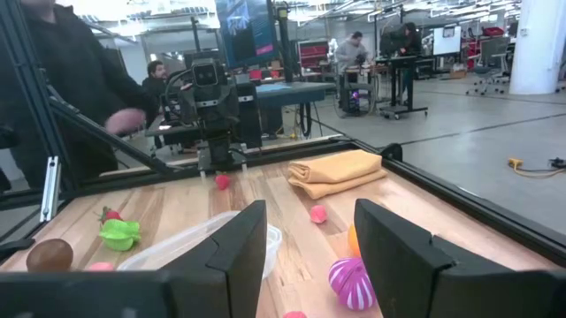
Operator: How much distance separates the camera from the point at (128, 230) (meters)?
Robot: 0.45
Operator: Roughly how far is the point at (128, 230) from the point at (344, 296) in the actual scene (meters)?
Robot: 0.35
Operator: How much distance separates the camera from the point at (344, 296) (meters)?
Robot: 0.29
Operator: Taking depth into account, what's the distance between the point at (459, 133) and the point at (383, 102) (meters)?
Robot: 1.39
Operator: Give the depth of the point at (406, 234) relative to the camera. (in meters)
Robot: 0.07
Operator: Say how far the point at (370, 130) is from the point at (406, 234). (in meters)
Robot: 4.17
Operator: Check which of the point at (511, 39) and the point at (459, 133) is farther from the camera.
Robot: point at (511, 39)
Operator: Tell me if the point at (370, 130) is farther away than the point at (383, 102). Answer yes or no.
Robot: no
